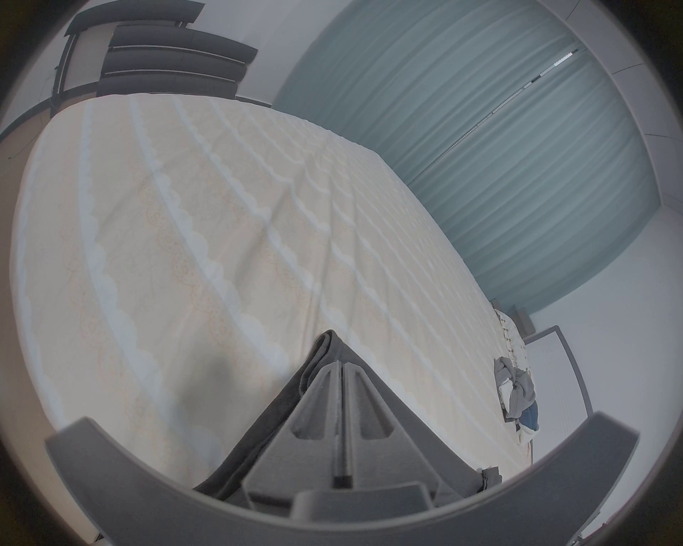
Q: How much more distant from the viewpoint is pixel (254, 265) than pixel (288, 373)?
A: approximately 2.7 cm
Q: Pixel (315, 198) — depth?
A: approximately 27.2 cm
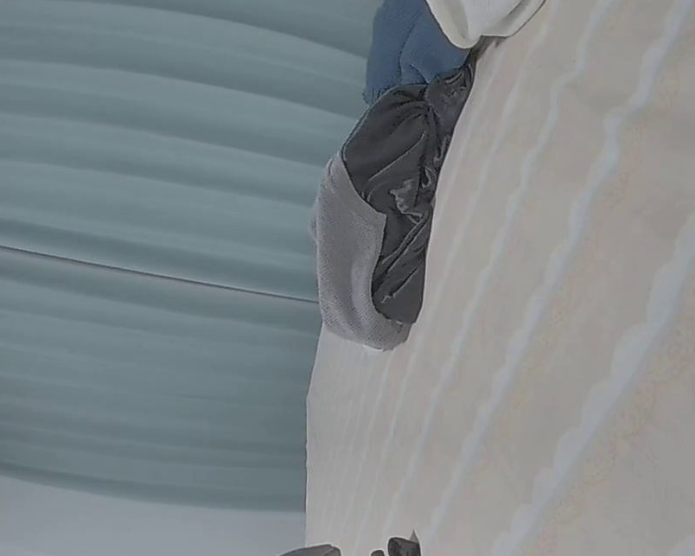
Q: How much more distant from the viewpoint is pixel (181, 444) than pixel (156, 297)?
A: approximately 45.2 cm
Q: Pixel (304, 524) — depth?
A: approximately 271.5 cm
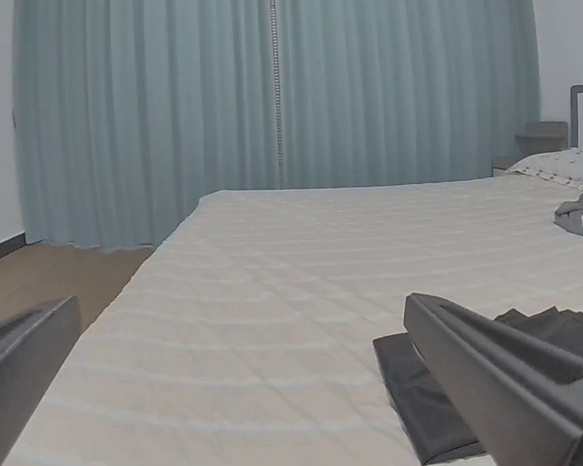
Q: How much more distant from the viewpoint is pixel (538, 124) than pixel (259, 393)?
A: approximately 151.2 cm
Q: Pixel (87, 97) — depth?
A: approximately 170.3 cm
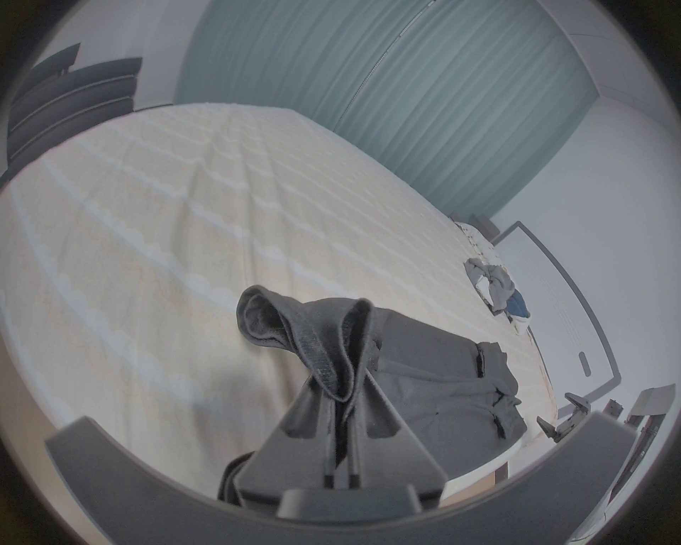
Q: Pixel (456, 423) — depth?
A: approximately 16.3 cm
